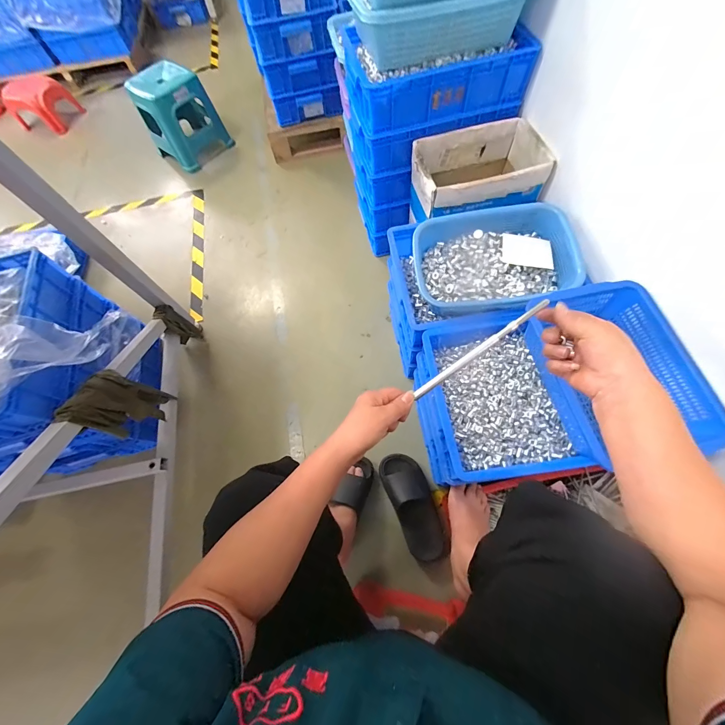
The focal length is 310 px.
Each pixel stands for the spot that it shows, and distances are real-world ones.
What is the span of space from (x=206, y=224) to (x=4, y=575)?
4.145 feet

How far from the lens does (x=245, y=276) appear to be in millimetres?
1166

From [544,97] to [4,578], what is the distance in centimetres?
183.3

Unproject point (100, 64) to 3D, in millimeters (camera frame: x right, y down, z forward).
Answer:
(-1363, -1550, 1596)

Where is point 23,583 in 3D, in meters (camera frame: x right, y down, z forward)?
(-0.941, 0.613, 0.851)

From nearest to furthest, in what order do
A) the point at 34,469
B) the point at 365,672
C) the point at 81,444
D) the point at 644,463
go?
the point at 365,672 < the point at 644,463 < the point at 34,469 < the point at 81,444

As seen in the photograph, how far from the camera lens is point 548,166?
0.715 metres

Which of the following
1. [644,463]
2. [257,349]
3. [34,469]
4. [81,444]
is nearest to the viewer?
[644,463]

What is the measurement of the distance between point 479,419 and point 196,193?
149.7 cm

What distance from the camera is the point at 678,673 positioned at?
22.7cm

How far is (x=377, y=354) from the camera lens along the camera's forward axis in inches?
39.58

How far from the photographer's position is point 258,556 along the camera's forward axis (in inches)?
12.30

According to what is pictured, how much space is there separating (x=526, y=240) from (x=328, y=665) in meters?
0.837

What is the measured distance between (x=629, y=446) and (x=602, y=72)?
74.3cm

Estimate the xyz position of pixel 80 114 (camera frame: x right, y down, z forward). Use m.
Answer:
(-1.459, -1.281, 1.586)

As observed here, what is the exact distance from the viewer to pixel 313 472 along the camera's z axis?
1.172 feet

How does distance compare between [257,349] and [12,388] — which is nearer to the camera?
[12,388]

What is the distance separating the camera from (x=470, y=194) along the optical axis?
743mm

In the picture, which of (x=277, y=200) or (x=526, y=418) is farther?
(x=277, y=200)

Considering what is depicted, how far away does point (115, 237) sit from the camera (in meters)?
1.289

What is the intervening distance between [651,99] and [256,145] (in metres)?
1.562

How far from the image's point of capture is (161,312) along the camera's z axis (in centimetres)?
88.8

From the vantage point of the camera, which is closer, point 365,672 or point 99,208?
point 365,672
